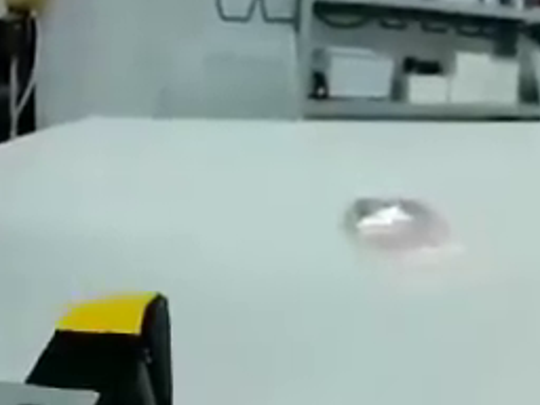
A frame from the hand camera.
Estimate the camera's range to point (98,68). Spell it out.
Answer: two hundred sixty-one centimetres
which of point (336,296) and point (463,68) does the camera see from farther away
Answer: point (463,68)
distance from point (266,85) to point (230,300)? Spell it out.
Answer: one hundred thirty-seven centimetres
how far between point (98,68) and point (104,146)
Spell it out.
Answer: two hundred sixteen centimetres
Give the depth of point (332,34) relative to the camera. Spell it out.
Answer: two hundred seventy centimetres
